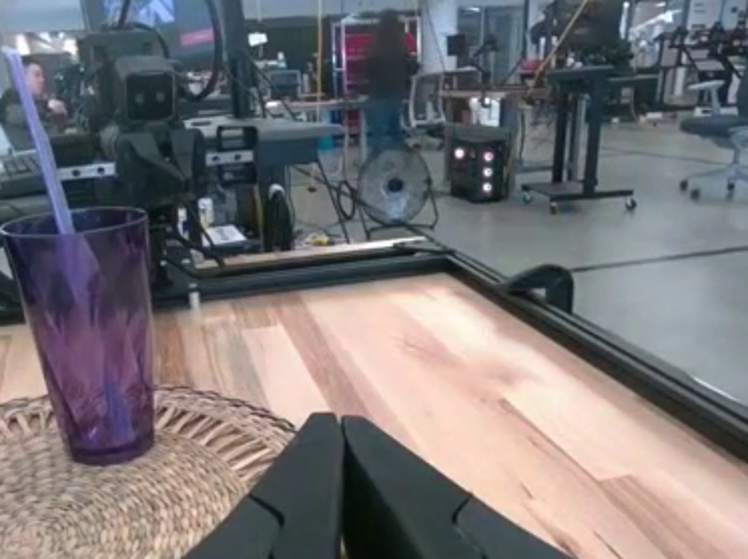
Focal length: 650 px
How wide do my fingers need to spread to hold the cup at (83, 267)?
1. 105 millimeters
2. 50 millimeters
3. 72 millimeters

3.

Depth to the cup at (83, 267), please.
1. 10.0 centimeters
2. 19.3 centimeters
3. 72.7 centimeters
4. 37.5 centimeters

4.

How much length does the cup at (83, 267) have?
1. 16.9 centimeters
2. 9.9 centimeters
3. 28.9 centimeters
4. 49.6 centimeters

1.

